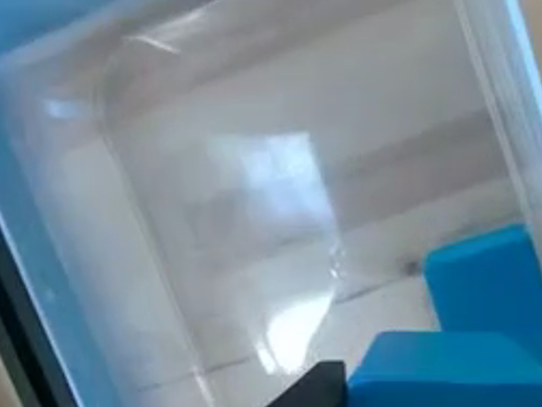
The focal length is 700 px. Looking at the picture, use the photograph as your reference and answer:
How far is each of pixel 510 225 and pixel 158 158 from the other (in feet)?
0.38

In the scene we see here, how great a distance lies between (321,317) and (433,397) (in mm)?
140

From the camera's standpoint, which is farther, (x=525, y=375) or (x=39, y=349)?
(x=39, y=349)

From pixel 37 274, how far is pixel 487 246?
0.15m

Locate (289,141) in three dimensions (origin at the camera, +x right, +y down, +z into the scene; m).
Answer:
(0.007, -0.019, 0.222)

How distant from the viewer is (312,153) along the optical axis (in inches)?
8.68

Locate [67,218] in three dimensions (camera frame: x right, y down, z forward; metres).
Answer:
(-0.067, 0.006, 0.249)

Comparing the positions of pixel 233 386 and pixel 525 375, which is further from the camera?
pixel 233 386

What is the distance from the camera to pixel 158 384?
9.66 inches

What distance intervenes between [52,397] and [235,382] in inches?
2.36

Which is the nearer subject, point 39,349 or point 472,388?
point 472,388

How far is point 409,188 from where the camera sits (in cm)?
21.2

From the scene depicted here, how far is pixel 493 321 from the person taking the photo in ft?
0.58

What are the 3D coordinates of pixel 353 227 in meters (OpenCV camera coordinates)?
(0.026, 0.008, 0.218)

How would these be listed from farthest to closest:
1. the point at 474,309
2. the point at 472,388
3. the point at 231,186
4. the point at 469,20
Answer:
the point at 231,186
the point at 469,20
the point at 474,309
the point at 472,388

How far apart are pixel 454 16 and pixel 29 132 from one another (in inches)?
5.65

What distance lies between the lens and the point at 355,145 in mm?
216

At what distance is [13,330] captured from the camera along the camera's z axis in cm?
23.8

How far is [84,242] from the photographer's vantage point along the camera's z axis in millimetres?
248

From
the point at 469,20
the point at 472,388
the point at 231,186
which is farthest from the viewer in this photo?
the point at 231,186

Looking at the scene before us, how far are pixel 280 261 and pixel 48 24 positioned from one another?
0.10 m

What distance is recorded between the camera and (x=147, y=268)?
0.24 m

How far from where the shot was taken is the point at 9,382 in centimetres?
26.2
